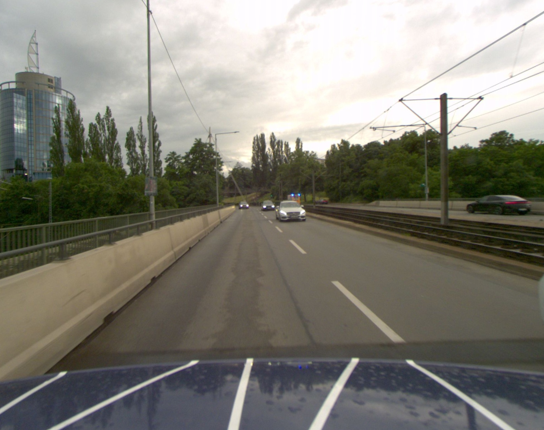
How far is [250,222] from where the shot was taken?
22.9 meters

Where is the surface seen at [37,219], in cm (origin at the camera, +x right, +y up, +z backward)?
(-4038, -86, -5087)

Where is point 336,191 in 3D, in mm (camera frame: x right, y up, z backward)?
(15224, 5612, -75842)

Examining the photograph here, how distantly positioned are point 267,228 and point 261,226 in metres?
1.47

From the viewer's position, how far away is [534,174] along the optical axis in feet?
163

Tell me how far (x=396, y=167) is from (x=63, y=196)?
56120 millimetres

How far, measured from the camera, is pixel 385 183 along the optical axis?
55.1 meters

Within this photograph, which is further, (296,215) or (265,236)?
(296,215)

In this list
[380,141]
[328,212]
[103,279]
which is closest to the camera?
[103,279]

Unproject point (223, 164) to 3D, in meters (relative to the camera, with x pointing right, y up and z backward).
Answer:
(-12.28, 12.59, -76.77)

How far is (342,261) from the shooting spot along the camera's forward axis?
842 centimetres

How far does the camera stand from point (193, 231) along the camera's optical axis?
1136cm

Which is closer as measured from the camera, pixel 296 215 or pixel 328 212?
pixel 296 215

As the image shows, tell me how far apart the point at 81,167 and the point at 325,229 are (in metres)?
49.9

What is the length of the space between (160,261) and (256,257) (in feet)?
9.63

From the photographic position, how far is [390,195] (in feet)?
183

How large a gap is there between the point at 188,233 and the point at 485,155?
5747 centimetres

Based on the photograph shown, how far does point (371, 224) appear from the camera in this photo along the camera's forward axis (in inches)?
786

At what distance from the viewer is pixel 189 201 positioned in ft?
226

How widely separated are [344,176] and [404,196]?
2511 cm

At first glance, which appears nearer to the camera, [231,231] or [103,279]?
[103,279]

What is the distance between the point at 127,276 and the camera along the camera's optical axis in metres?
5.06

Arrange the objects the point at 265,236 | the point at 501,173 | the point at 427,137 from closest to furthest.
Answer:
the point at 265,236, the point at 501,173, the point at 427,137
